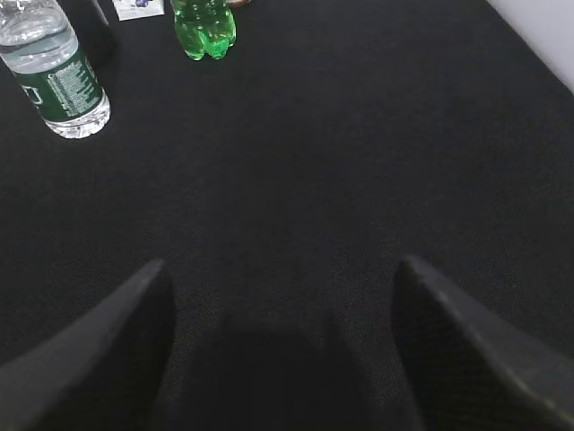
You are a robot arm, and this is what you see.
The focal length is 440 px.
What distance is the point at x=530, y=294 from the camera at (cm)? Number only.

32

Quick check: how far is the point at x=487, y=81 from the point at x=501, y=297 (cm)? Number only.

25

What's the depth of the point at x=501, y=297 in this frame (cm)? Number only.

32

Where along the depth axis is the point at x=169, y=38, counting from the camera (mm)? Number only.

561

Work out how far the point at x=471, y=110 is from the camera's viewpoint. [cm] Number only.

44

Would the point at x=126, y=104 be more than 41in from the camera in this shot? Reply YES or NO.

NO

